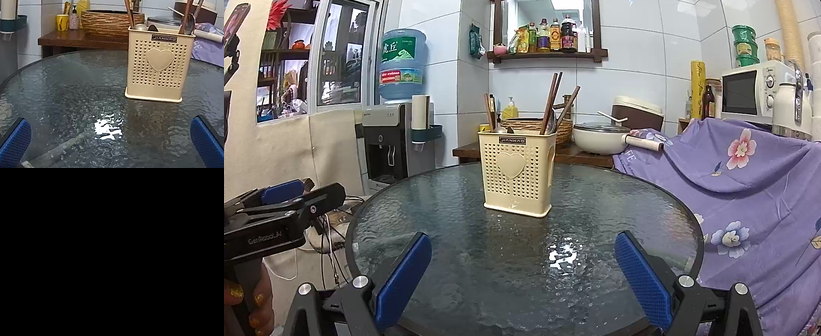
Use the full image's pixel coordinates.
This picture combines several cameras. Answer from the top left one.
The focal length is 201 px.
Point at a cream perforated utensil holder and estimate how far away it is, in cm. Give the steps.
Position in the image: (159, 65)
Edges: (127, 62), (188, 67)
Apparent span = √((188 - 127)² + (67 - 62)²) = 61 px
Actual span ≈ 13.3 cm
Depth = focal length · actual span / apparent span = 201 · 13.3 / 61 = 43.8 cm
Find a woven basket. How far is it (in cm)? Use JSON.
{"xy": [111, 22], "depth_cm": 104.4}
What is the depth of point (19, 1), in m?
1.059
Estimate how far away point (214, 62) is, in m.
0.943
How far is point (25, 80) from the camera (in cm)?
50.6
